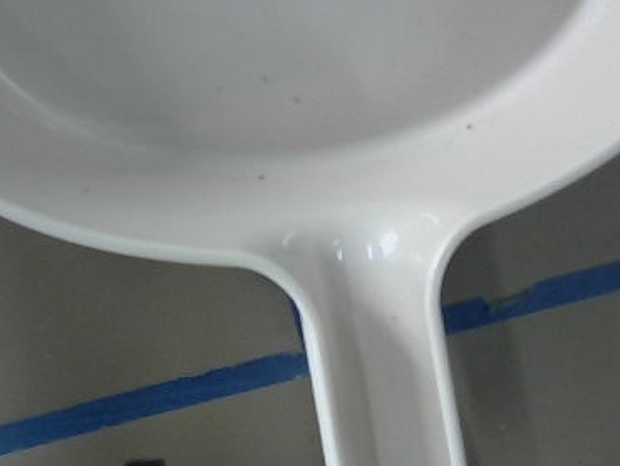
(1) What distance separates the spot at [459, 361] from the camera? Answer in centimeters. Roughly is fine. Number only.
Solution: 25
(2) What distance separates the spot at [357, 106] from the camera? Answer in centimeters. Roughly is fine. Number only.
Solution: 22
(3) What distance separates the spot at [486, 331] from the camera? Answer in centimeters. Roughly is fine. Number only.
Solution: 24
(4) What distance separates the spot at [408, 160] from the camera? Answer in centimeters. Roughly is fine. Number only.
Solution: 22
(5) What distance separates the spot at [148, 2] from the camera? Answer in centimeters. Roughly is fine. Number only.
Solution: 21
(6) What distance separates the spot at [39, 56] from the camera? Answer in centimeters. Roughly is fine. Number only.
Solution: 21
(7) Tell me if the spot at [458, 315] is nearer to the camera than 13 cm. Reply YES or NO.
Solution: NO
